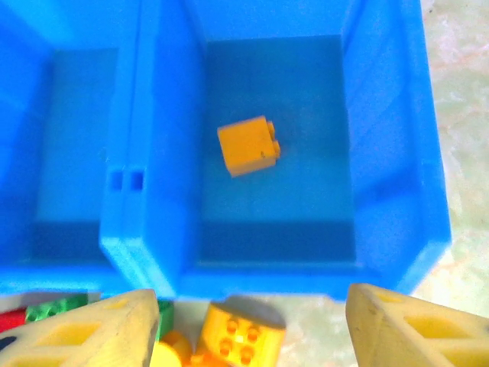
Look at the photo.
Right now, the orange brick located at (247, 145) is 15.0 centimetres from the gripper tips.
